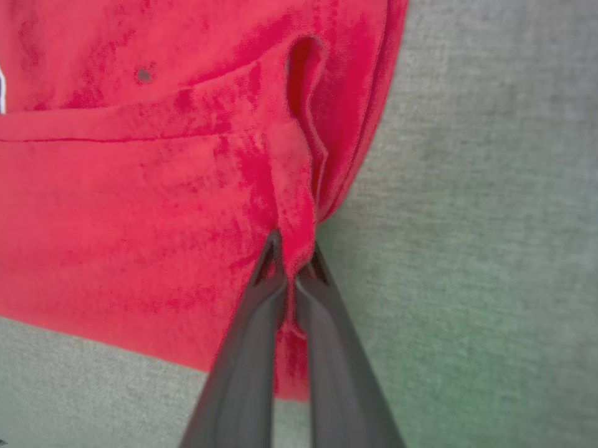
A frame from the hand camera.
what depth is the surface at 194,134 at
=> 9.9 cm
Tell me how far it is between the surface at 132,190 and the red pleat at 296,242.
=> 6.3 cm
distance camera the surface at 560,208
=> 7.9 cm
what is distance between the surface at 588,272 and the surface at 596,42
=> 5.7 cm
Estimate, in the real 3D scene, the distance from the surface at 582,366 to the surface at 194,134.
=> 13.1 cm
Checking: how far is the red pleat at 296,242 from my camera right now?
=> 8.9 cm
